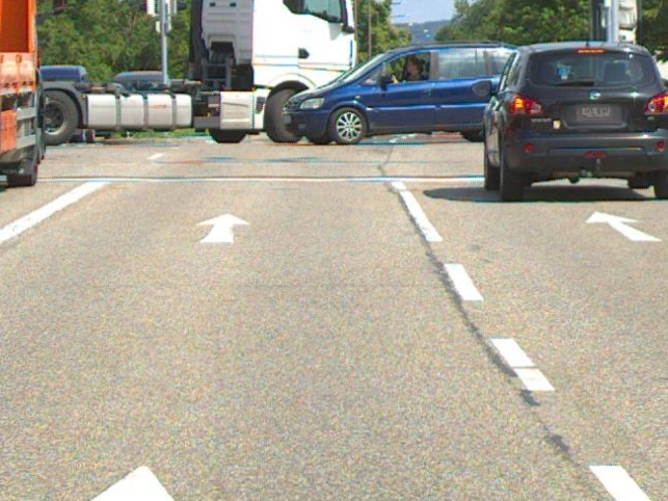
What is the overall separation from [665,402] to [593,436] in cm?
147

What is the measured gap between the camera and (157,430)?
1455 cm

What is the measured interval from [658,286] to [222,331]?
4.71 meters

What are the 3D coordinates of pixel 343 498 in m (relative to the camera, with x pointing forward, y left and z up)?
(12.33, -0.03, -0.85)

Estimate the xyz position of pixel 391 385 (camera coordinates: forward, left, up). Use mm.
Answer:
(16602, -264, -621)

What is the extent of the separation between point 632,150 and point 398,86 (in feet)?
76.1

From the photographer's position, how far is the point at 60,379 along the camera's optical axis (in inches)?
658

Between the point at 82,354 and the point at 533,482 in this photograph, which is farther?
the point at 82,354

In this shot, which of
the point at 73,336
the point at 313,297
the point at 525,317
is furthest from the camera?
the point at 313,297

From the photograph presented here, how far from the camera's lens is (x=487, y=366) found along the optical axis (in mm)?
17591

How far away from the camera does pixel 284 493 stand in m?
12.5

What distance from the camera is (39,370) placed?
56.4ft

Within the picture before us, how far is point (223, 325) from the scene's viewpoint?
20019 millimetres

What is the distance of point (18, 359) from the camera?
58.4 ft

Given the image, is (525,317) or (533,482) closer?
(533,482)

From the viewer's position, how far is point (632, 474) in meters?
13.1

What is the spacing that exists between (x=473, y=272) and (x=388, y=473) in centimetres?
1146

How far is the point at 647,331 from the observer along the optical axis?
19.8 meters

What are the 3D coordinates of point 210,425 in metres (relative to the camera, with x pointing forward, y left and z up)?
(14.69, 0.51, -0.72)

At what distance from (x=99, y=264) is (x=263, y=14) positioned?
129 ft

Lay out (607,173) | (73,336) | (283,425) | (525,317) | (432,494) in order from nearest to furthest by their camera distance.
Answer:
(432,494) → (283,425) → (73,336) → (525,317) → (607,173)

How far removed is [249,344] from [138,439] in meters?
4.67

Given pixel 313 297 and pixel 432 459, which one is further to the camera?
pixel 313 297
